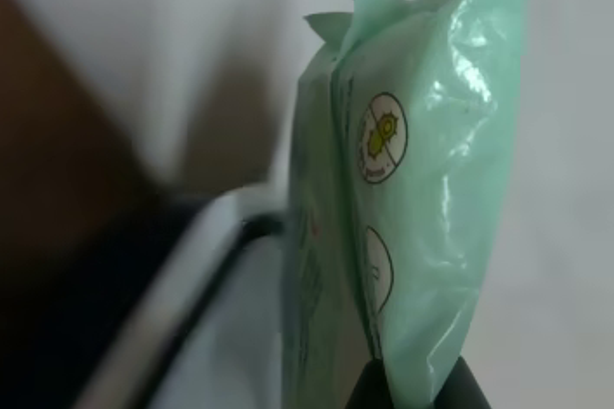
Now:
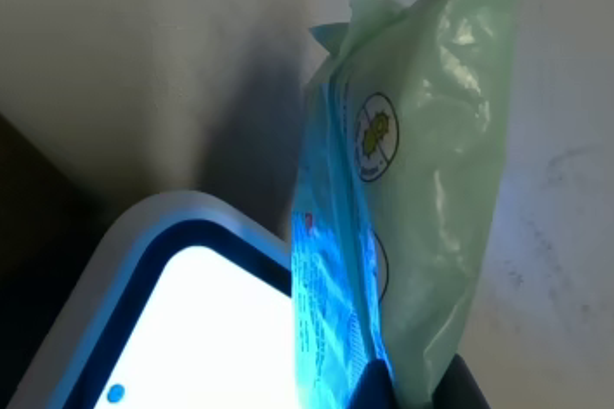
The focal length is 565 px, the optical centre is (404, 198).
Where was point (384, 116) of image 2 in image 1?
moved
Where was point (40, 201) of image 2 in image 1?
[109, 172]
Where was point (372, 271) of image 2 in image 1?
moved
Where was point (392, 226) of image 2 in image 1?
moved
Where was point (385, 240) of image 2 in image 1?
moved
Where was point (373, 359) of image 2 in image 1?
on the gripper
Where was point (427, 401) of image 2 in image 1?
on the gripper
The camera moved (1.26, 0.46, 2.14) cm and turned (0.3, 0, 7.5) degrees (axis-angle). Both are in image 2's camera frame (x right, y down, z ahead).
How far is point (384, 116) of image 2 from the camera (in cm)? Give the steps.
In image 1: it moved, so can't triangulate
Estimated depth ≈ 8.3 cm
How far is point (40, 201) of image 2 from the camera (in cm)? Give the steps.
In image 1: (109, 172)
Lens distortion: small
Corrected for the turn = (109, 172) rotated by (-0.3, 0, -7.5) degrees = (108, 214)
Disparity in x = 108 − 40 = 68 px
Pixels from centre = 108 − 404 = -296 px
Depth = (focal length × move right − pixels from centre × move ahead) / disparity = (565 × 1.26 − (-296) × 2.14) / 68 = (711.9 − (-633.44)) / 68 = 1345.34 / 68 = 19.8 cm
